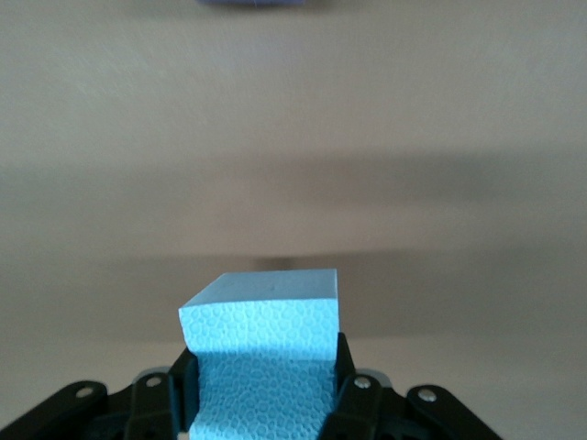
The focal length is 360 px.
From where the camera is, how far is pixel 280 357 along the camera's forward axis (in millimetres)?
121

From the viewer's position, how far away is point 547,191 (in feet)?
0.697

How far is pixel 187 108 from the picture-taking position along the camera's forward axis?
0.671ft

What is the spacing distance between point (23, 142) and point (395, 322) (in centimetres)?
26.0

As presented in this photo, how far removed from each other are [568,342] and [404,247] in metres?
0.135

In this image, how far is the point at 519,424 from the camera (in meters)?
0.258

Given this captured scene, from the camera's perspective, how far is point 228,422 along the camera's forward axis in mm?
123

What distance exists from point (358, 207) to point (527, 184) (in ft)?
0.337

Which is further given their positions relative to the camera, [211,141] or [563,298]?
[563,298]

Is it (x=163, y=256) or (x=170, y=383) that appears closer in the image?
(x=170, y=383)

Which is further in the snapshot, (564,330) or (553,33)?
(564,330)

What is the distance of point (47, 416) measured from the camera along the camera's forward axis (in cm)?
9.8

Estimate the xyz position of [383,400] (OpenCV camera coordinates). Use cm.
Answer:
(2.8, 5.6, 11.1)

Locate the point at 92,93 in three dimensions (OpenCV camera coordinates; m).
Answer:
(-0.118, -0.074, 0.203)

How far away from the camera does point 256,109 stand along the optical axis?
8.03 inches

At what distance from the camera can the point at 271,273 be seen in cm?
17.8

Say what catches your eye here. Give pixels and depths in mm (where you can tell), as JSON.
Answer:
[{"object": "purple block", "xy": [257, 1]}, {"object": "blue block", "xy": [266, 354], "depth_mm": 121}]

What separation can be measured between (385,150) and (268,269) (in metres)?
0.104
